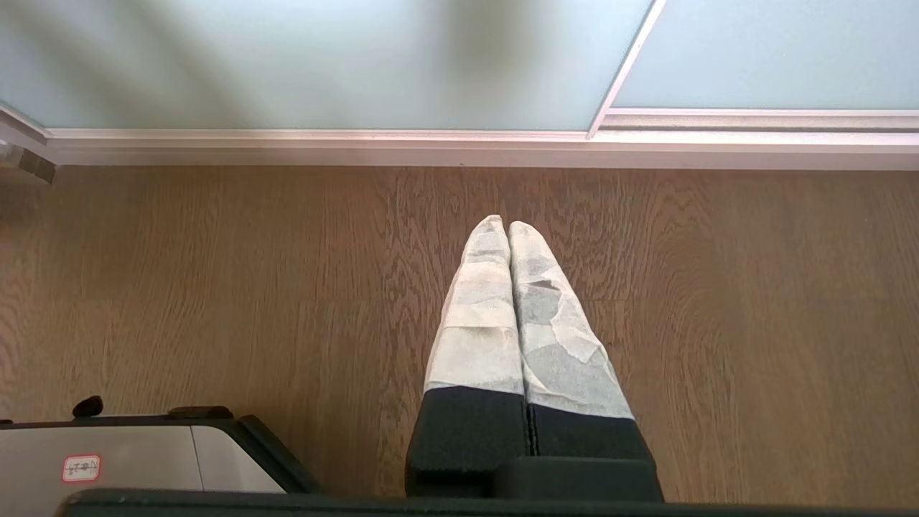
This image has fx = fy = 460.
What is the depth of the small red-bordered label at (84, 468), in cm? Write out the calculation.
Real size: about 3.4 cm
Endpoints: (62, 468), (100, 468)
Size in the image = 100 - 62 = 38 px
Distance = focal length * real size / size in the image = 460 * 3.4 / 38 = 41.2 cm
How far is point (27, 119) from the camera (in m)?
0.674
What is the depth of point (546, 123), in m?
0.686
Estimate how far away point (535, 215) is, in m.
0.768
